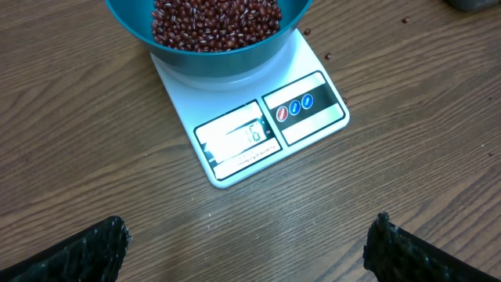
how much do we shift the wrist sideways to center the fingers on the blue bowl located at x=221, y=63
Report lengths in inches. 0.8 inches to the left
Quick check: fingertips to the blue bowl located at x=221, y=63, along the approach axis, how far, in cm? Approx. 12.0 centimetres
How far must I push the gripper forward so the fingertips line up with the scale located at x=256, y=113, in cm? Approx. 16.1 centimetres
